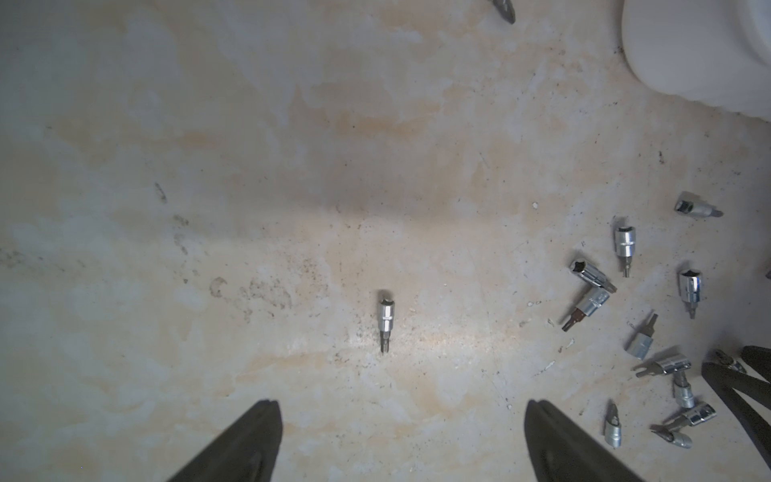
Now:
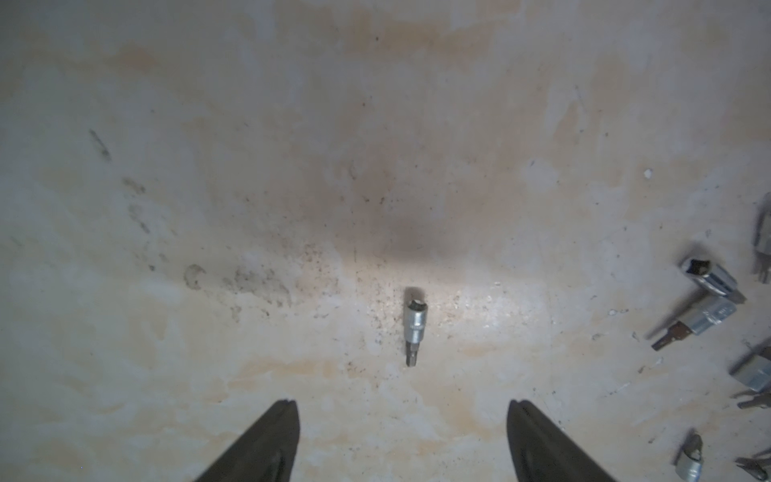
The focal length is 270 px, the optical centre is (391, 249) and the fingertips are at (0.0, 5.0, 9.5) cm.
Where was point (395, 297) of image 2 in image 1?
[370, 298]
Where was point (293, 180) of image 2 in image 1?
[297, 214]
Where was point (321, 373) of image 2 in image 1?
[313, 365]
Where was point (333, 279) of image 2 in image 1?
[324, 285]
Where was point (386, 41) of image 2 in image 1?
[359, 128]
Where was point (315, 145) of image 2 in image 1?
[312, 190]
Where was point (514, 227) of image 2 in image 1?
[452, 243]
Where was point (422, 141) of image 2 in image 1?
[385, 187]
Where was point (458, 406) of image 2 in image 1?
[424, 389]
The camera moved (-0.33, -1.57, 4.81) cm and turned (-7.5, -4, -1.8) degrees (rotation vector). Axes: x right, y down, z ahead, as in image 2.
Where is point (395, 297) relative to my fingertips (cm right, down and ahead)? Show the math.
Same point in image 1: (370, 298)
Lens distortion: small
Without the rotation = (370, 298) rotated by (7.5, 4, 1.8) degrees = (388, 262)
Parallax in y = 262 − 297 = -35 px
Pixels from centre = 262 − 249 = 13 px
Depth = (focal length × move down − pixels from centre × move ahead) ÷ parallax = (270 × (-1.57) − 13 × 4.81) ÷ (-35) = (-423.9 − 62.53) ÷ (-35) = -486.43 ÷ (-35) = 13.9 cm
Right of the camera ≈ 0.2 cm
Down from the camera ≈ 2.3 cm
Offset = (right, down, depth) − fingertips = (0.2, 2.3, 13.9) − (0.0, 5.0, 9.5) = (0.2, -2.7, 4.4) cm
Between the fingers? no
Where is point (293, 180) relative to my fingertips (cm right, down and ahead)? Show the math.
Same point in image 1: (297, 214)
Lens distortion: small
Without the rotation = (297, 214) rotated by (7.5, 4, 1.8) degrees = (317, 176)
Parallax in x = 317 − 293 = 24 px
Pixels from centre = 317 − 391 = -74 px
Depth = (focal length × move right − pixels from centre × move ahead) ÷ parallax = (270 × (-0.33) − (-74) × 4.81) ÷ 24 = (-89.1 − (-355.94)) ÷ 24 = 266.84 ÷ 24 = 11.1 cm
Right of the camera = (x − centre x) × depth ÷ focal length = (293 − 391) × 11.1 ÷ 270 = -4.0 cm
Down from the camera = (y − centre y) × depth ÷ focal length = (180 − 249) × 11.1 ÷ 270 = -2.8 cm
Offset = (right, down, depth) − fingertips = (-4.0, -2.8, 11.1) − (0.0, 5.0, 9.5) = (-4.0, -7.8, 1.6) cm
Between the fingers? no
